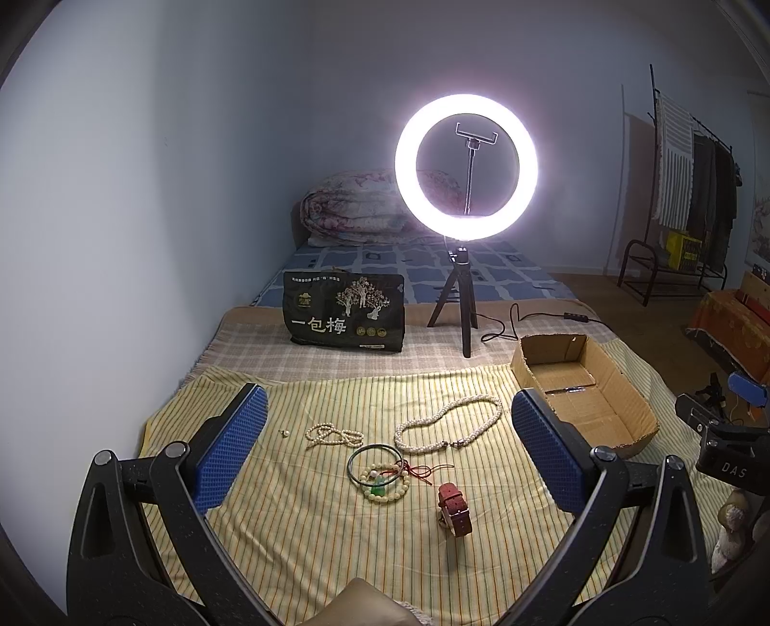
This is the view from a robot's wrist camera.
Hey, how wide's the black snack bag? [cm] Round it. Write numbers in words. Fourteen centimetres.
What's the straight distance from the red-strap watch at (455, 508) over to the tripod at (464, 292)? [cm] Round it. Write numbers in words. Thirty-nine centimetres.
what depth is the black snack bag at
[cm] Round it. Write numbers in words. Fifty-four centimetres.
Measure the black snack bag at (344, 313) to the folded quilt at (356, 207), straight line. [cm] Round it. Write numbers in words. Seventy-seven centimetres.
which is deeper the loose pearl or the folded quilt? The folded quilt.
